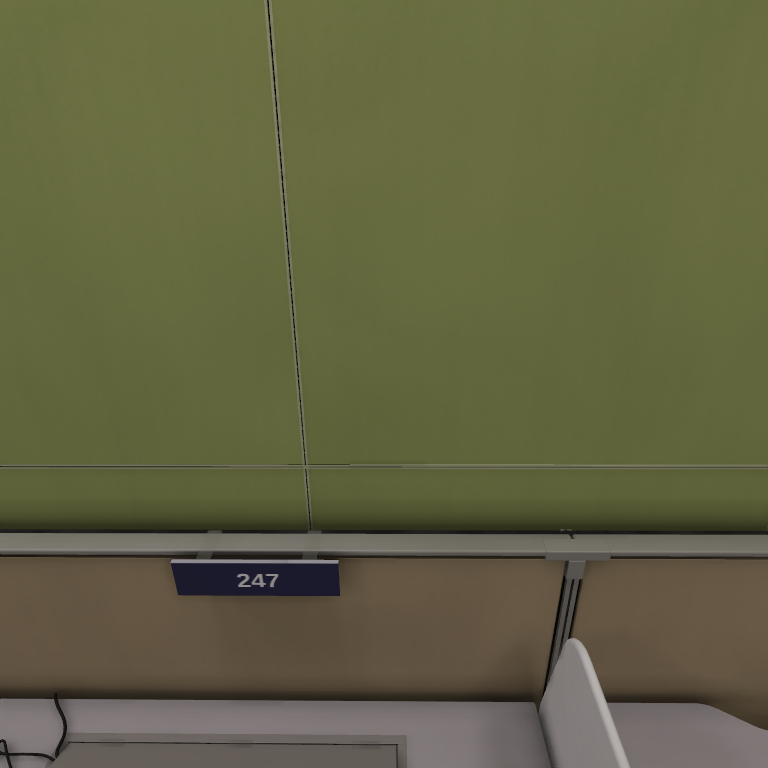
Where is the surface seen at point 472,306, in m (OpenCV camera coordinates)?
(0.090, -0.079, 0.557)

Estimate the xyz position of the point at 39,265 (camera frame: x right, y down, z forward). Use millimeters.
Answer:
(-342, -118, 545)

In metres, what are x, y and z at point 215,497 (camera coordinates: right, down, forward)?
(-0.203, 0.137, 0.662)

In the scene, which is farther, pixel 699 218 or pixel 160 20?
pixel 699 218

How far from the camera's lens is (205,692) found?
74.1 centimetres

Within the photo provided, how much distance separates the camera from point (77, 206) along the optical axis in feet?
1.707

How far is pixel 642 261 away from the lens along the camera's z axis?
536 mm

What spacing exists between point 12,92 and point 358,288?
34.6 centimetres

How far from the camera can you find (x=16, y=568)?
65.0 cm

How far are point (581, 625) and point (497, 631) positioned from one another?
0.103 meters

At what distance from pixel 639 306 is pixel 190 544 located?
55.9cm

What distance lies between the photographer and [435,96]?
0.477 metres

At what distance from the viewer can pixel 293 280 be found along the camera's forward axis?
548 mm

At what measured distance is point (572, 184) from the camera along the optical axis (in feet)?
1.662

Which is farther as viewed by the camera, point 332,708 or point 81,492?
point 332,708

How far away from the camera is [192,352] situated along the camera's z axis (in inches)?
22.93

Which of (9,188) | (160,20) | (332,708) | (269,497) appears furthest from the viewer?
(332,708)

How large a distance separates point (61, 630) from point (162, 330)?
425mm

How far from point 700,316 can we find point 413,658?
0.531 meters

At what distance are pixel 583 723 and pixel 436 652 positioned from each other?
7.97 inches

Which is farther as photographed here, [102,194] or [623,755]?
[102,194]

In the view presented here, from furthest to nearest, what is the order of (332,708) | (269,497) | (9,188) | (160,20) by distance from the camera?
1. (332,708)
2. (269,497)
3. (9,188)
4. (160,20)

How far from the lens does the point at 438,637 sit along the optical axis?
0.691 m
